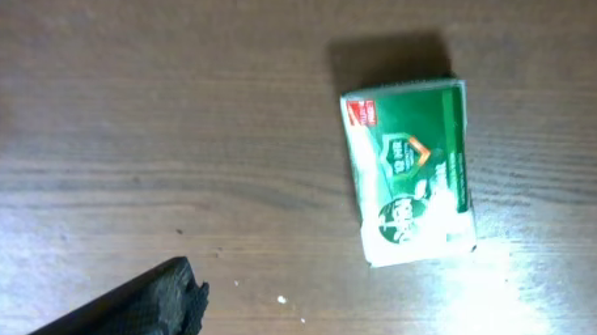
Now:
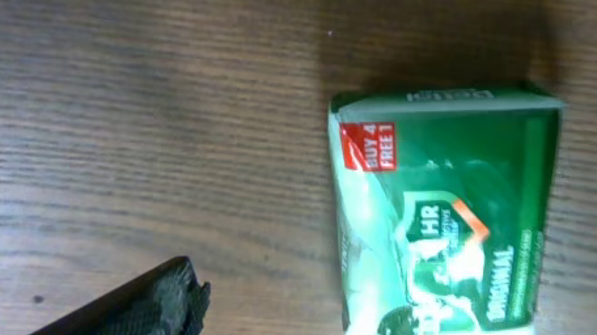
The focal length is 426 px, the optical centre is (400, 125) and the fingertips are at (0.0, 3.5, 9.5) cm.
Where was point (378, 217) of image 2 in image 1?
[370, 151]
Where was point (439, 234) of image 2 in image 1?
[403, 157]
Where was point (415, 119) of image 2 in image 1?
[384, 96]
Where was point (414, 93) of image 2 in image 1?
[385, 84]
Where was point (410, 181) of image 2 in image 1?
[385, 129]
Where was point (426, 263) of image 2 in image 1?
[398, 175]
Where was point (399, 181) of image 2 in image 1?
[379, 129]
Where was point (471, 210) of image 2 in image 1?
[419, 141]
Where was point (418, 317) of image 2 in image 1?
[398, 209]
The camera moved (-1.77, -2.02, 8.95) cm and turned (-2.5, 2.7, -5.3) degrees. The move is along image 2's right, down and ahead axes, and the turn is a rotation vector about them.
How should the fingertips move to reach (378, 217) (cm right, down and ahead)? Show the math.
In image 1: (370, 151)
Lens distortion: small
With the camera's turn undone = (370, 151) rotated by (2.5, -2.7, 5.3) degrees = (348, 129)
Disparity in y = 129 - 217 = -88 px
Pixels from centre = 129 - 125 = 4 px
Depth = (focal length × move down - pixels from centre × move ahead) / disparity = (426 × (-2.02) - 4 × 8.95) / (-88) = (-860.52 - 35.8) / (-88) = -896.32 / (-88) = 10.2 cm
Right of the camera = (x - centre x) × depth / focal length = (378 - 400) × 10.2 / 426 = -0.5 cm
Down from the camera = (y - centre y) × depth / focal length = (217 - 125) × 10.2 / 426 = 2.2 cm
Offset = (right, down, depth) - fingertips = (-0.5, 2.2, 10.2) - (0.0, 3.5, 9.5) = (-0.5, -1.3, 0.7) cm
Between the fingers? maybe
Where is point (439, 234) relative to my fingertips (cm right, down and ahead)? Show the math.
In image 1: (403, 157)
Lens distortion: small
With the camera's turn undone = (403, 157) rotated by (2.5, -2.7, 5.3) degrees = (381, 138)
Disparity in y = 138 - 234 = -96 px
Pixels from centre = 138 - 125 = 13 px
Depth = (focal length × move down - pixels from centre × move ahead) / disparity = (426 × (-2.02) - 13 × 8.95) / (-96) = (-860.52 - 116.35) / (-96) = -976.87 / (-96) = 10.2 cm
Right of the camera = (x - centre x) × depth / focal length = (439 - 400) × 10.2 / 426 = 0.9 cm
Down from the camera = (y - centre y) × depth / focal length = (234 - 125) × 10.2 / 426 = 2.6 cm
Offset = (right, down, depth) - fingertips = (0.9, 2.6, 10.2) - (0.0, 3.5, 9.5) = (0.9, -0.9, 0.7) cm
Between the fingers? maybe
